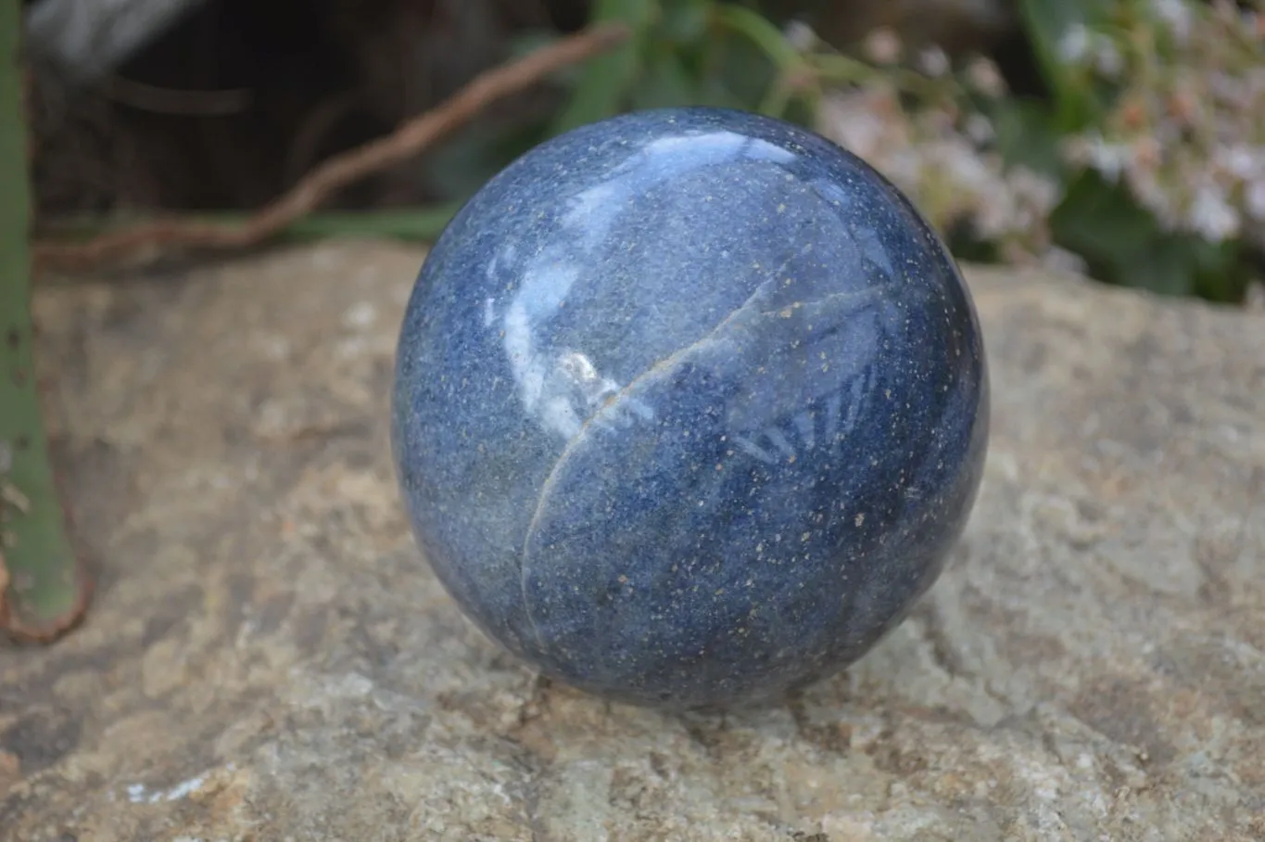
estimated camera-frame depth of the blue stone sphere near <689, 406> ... 31.4 cm
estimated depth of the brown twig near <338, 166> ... 47.6 cm
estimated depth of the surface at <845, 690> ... 37.1 cm
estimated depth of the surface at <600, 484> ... 31.8 cm
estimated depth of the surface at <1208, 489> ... 41.6 cm
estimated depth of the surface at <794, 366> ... 31.5 cm
